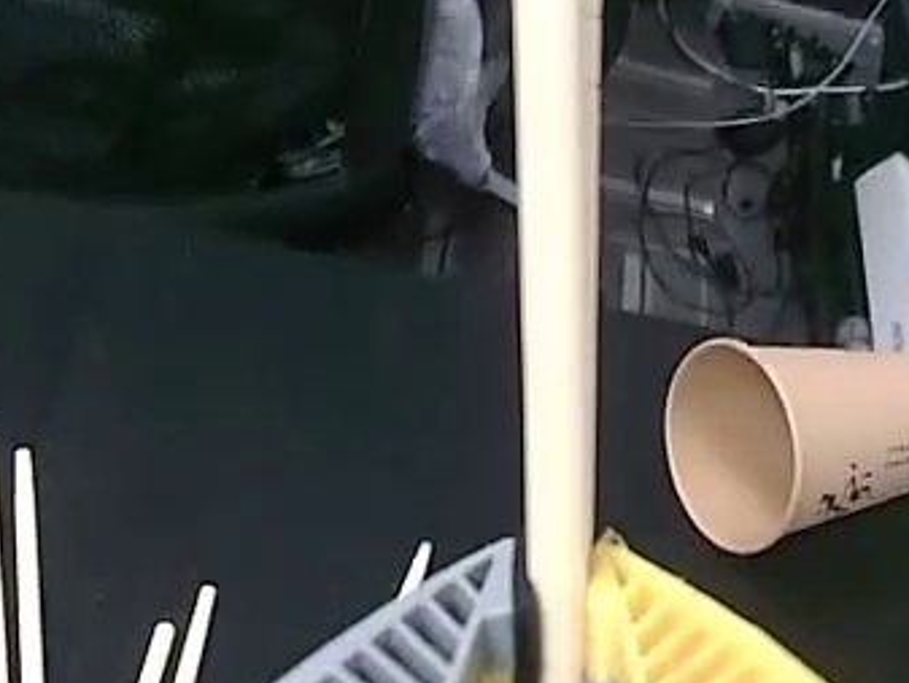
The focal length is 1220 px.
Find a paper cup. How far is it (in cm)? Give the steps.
Position in the image: (805, 441)
Opposite edges: (813, 349), (813, 527)
Size in the image = 527 − 349 = 178 px
Actual size ≈ 6.0 cm
Depth = focal length × actual size / size in the image = 1220 × 6.0 / 178 = 41.1 cm
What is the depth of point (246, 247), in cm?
44.9
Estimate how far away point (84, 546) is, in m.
0.38
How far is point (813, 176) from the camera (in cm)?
152.0
